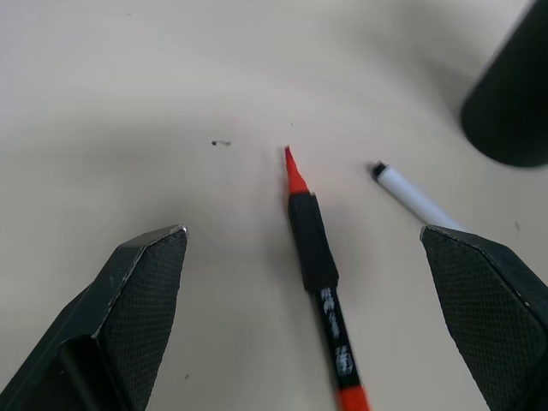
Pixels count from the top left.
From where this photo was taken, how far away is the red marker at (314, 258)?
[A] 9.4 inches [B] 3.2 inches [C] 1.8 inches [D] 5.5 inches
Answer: [D]
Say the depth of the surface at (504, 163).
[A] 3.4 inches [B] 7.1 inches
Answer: [B]
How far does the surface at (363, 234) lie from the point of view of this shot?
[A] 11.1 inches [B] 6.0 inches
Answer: [B]
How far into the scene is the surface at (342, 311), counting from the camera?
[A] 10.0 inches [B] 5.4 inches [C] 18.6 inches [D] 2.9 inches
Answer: [B]
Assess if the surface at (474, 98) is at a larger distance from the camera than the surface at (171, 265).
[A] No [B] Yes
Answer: [B]
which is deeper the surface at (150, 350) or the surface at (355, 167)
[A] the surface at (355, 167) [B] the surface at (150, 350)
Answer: [A]
